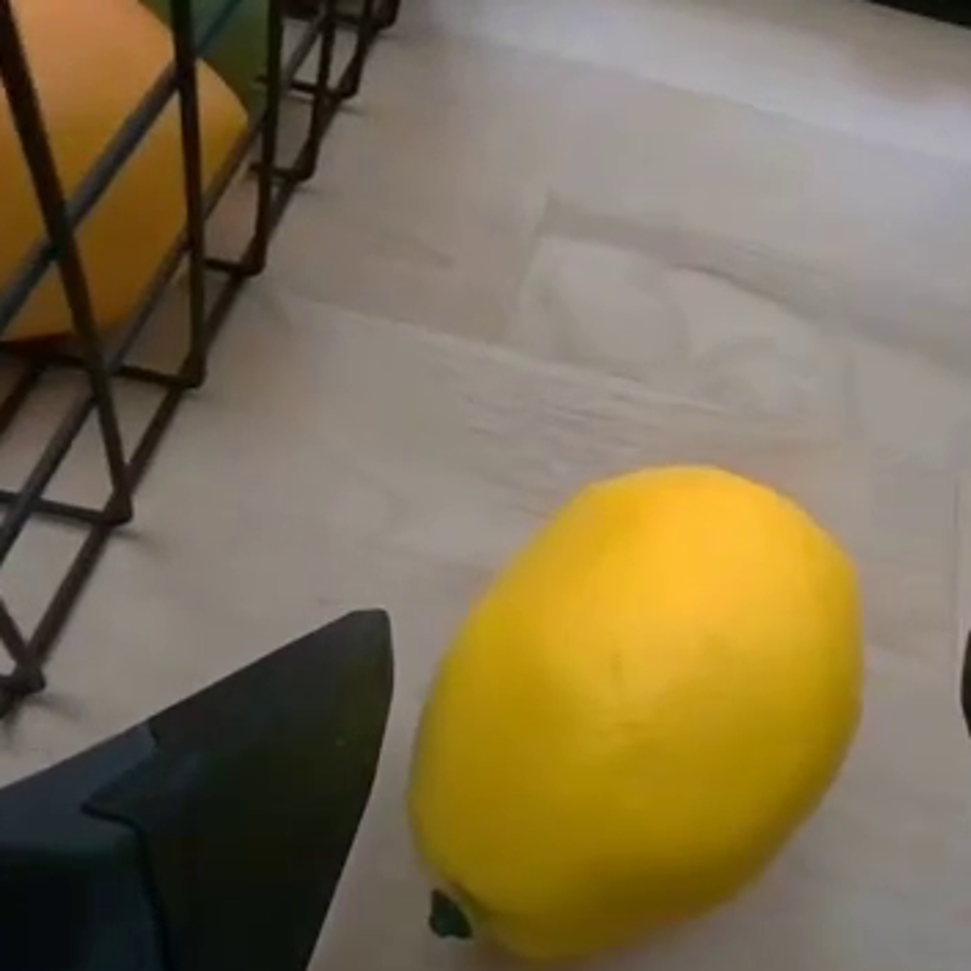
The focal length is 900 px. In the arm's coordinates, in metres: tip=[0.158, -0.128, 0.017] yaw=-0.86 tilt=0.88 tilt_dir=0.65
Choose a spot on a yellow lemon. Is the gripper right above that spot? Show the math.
Yellow lemon: pixel (639, 716)
Where the gripper would land: (692, 654)
Offset right in the image: about -0.008 m
Offset up in the image: about -0.011 m
Image right, in the arm's axes = (cos(yaw), sin(yaw)) = (cos(-0.86), sin(-0.86)) = (0.652, -0.758)
Image up, in the arm's axes = (-sin(yaw), cos(yaw)) = (0.758, 0.652)
Move = offset right * image right + offset up * image up = -0.008 * (0.652, -0.758) + (-0.011) * (0.758, 0.652) = (-0.014, -0.001) m
New position = tip + move = (0.158, -0.128) + (-0.014, -0.001) = (0.144, -0.129) m
Length of the move = sqrt((-0.014)^2 + (-0.001)^2) = 0.014 m
Lined up (within 0.02 m)? 0.014 < 0.02, so yes
